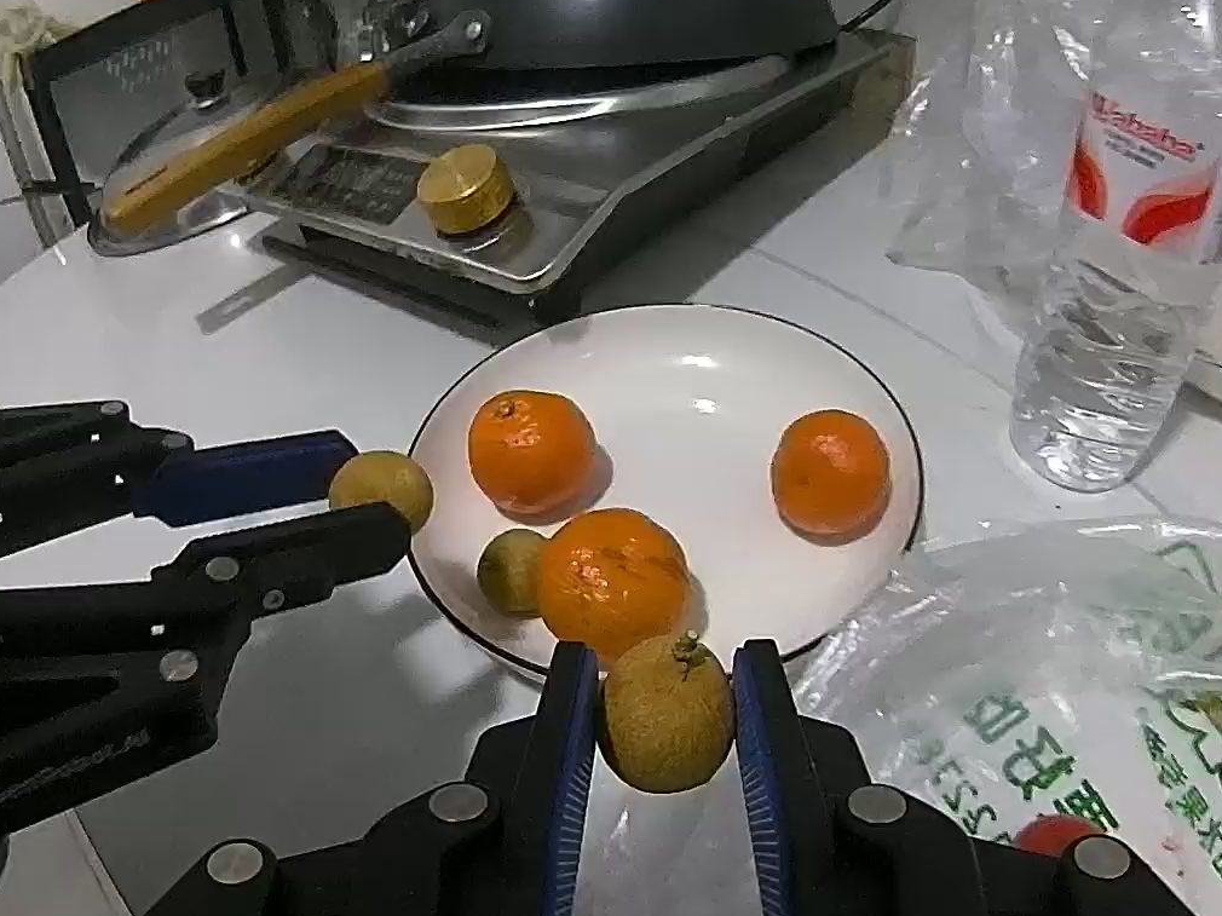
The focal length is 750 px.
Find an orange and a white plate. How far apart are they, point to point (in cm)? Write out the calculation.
Orange: at (528, 442), depth ≈ 24.4 cm
White plate: at (689, 392), depth ≈ 30.4 cm
Offset across the image ≈ 5.9 cm
Depth offset = 30.4 − 24.4 = 6.0 cm
Total distance = √(offset across the image² + depth offset²) = √(5.9² + 6.0²) = 8.4 cm
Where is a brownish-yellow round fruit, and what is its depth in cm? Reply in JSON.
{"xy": [669, 703], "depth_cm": 10.9}
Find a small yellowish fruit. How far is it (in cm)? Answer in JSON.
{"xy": [507, 568], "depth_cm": 22.1}
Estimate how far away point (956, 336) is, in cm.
34.1
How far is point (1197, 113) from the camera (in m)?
0.159
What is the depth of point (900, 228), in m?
0.393
